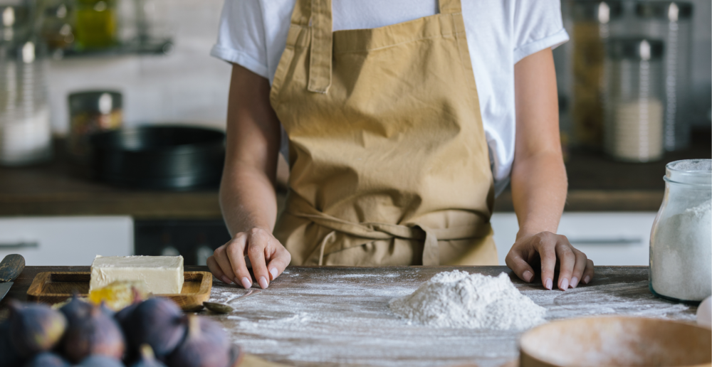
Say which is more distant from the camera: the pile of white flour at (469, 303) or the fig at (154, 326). The pile of white flour.
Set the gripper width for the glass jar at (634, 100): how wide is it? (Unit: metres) 0.127m.
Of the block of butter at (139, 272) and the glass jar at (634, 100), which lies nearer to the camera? The block of butter.
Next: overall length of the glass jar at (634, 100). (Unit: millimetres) 276mm.
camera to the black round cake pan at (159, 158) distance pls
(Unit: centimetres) 206.8cm.
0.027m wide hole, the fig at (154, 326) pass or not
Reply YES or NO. NO.
